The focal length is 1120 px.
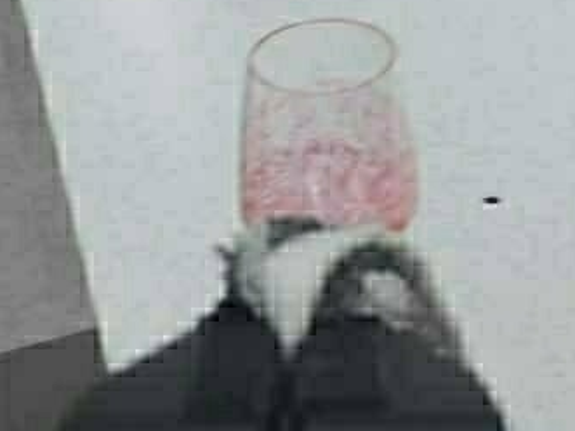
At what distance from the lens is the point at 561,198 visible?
684 millimetres

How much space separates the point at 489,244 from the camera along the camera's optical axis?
65.7cm

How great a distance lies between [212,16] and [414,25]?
0.16m

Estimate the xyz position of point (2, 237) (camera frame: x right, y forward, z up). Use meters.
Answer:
(-0.511, 2.033, -0.039)

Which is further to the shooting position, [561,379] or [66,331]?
[66,331]

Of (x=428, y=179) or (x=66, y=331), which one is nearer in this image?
(x=428, y=179)

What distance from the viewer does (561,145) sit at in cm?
72.8

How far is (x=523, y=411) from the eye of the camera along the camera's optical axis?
555 millimetres

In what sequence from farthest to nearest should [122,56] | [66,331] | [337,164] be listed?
[66,331]
[122,56]
[337,164]

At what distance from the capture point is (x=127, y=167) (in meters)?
0.75

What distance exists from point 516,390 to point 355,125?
20.6 cm

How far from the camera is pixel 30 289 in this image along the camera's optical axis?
1.92 meters

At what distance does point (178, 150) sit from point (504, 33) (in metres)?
0.27

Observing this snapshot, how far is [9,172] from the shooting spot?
7.179 feet

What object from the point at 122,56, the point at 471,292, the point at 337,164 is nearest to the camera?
the point at 337,164

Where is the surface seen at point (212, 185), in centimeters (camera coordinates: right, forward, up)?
(-4.8, 72.9, 2.0)

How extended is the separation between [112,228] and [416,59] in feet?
0.88

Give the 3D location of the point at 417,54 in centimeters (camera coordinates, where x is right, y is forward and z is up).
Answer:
(9.7, 83.1, 12.0)

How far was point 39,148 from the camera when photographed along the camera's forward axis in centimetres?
224.2

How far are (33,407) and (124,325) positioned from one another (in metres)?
1.12

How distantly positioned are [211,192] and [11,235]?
54.60 inches

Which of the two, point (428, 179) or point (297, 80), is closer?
point (297, 80)

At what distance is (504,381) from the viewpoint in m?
0.57
